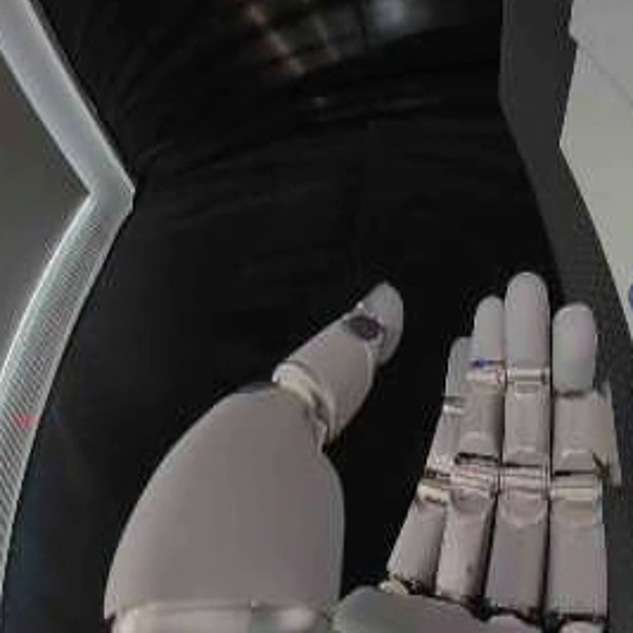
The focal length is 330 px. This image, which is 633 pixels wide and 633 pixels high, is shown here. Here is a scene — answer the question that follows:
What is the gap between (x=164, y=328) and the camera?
1025 mm

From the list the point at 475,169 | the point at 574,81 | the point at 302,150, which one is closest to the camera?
the point at 574,81

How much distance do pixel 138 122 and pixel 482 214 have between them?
149.9 centimetres

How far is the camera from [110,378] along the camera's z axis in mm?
1024

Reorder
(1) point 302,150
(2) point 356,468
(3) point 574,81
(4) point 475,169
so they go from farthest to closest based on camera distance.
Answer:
(1) point 302,150, (4) point 475,169, (2) point 356,468, (3) point 574,81

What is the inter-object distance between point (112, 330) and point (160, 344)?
13.26 inches

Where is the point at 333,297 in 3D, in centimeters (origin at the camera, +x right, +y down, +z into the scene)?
(4.0, -3.9, 83.0)

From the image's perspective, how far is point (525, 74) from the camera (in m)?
0.403

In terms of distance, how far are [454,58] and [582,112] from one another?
1034mm

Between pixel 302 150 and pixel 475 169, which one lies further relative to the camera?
pixel 302 150

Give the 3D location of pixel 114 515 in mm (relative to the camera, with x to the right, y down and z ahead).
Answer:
(-572, 398, 742)

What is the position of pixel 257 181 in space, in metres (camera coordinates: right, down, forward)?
(-0.237, -0.429, 1.277)

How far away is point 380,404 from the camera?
2.053ft

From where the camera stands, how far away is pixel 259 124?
4.634ft

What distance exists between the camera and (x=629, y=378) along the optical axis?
0.598 feet

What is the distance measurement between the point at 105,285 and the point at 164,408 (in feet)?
2.694

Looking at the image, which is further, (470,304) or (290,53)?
(290,53)

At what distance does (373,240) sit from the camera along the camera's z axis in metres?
0.886

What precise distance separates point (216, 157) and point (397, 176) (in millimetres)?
956

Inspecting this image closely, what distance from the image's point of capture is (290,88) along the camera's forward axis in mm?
1276

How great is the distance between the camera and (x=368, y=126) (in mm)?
1218

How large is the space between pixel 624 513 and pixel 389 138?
1157 mm

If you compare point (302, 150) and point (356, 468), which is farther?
point (302, 150)
